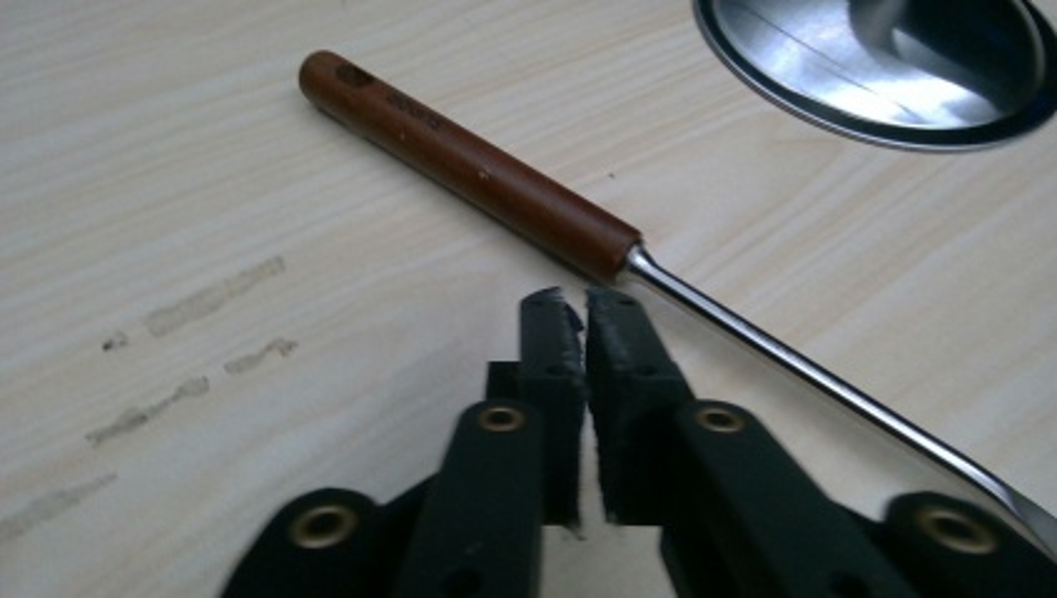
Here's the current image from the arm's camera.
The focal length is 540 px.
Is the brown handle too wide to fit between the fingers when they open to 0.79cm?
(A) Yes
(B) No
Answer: (A) Yes
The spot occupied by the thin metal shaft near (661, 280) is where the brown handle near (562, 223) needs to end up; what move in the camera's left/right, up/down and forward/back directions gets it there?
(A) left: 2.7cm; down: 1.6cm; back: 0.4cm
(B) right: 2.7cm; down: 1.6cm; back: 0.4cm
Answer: (B) right: 2.7cm; down: 1.6cm; back: 0.4cm
